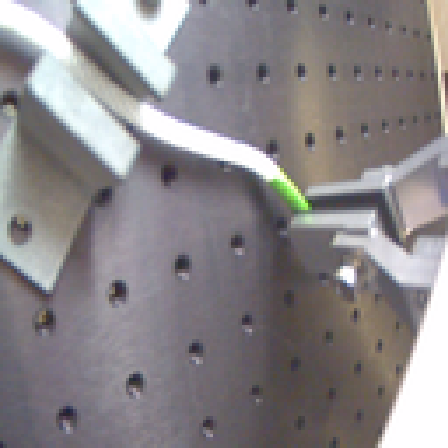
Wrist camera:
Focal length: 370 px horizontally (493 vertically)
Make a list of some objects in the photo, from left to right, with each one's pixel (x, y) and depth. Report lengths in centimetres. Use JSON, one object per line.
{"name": "gray metal bracket", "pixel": [61, 148], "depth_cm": 9.1}
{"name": "gray metal bracket", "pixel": [127, 40], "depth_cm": 8.6}

